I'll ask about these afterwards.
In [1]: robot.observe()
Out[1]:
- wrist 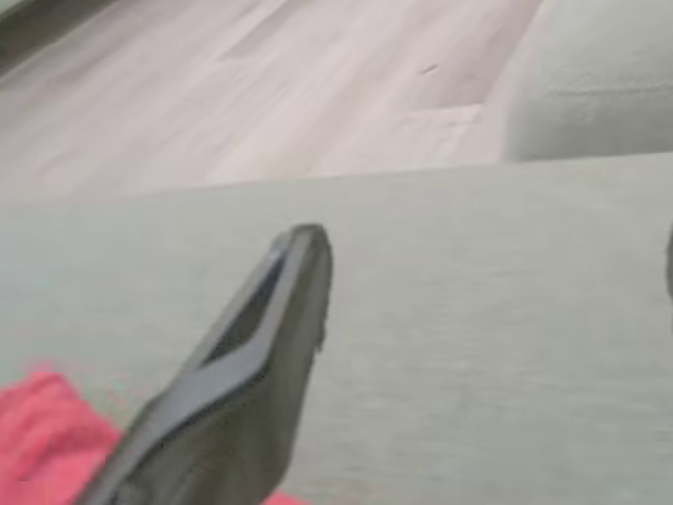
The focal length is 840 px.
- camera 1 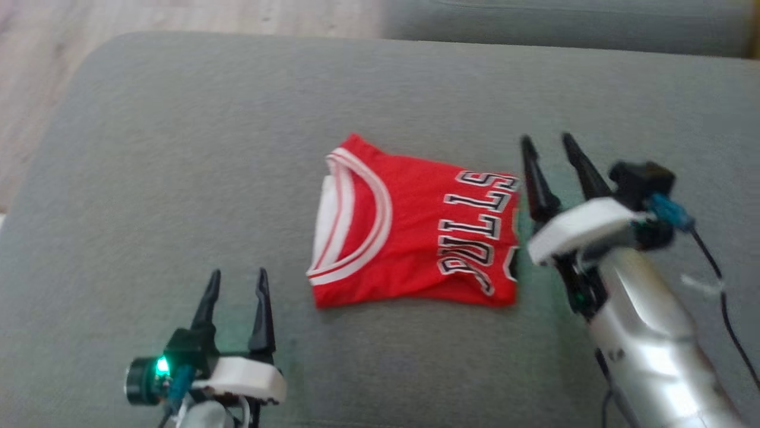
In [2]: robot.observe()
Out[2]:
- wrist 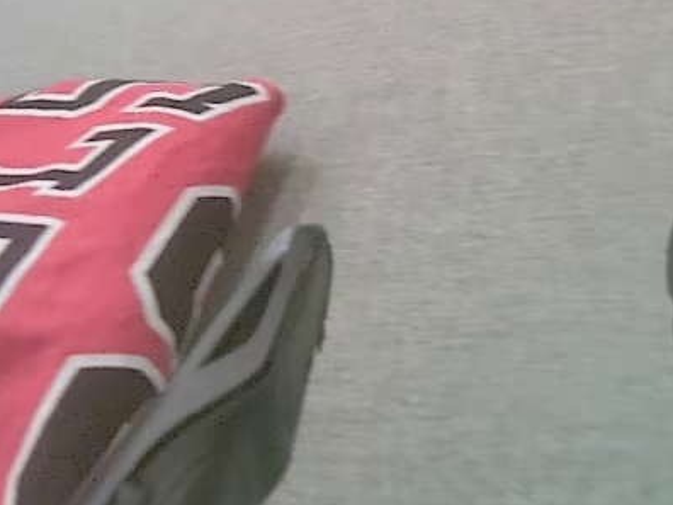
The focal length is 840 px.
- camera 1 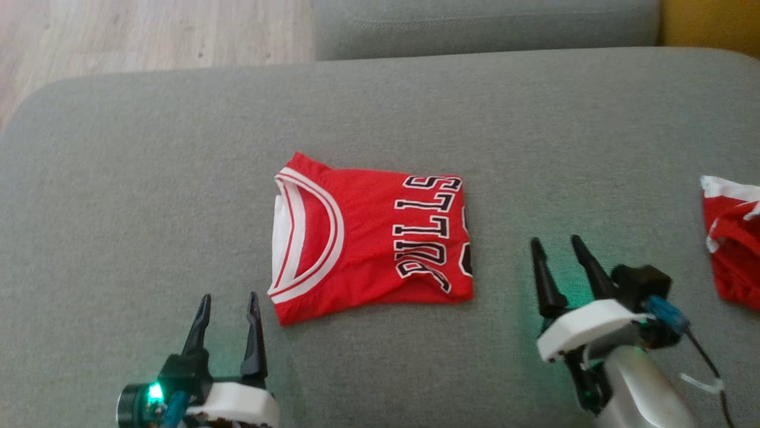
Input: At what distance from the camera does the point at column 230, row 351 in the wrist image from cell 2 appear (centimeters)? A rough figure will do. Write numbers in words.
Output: nine centimetres
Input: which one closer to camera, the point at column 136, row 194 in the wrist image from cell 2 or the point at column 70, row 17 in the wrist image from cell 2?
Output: the point at column 136, row 194 in the wrist image from cell 2
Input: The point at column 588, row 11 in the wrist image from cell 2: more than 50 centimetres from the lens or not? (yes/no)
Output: no
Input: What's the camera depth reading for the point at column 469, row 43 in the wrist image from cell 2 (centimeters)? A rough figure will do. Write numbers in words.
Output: twenty-five centimetres
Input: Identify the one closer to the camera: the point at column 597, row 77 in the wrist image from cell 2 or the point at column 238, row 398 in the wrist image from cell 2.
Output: the point at column 238, row 398 in the wrist image from cell 2
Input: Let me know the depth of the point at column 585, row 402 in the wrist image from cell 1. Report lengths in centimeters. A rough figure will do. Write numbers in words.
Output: twenty-three centimetres
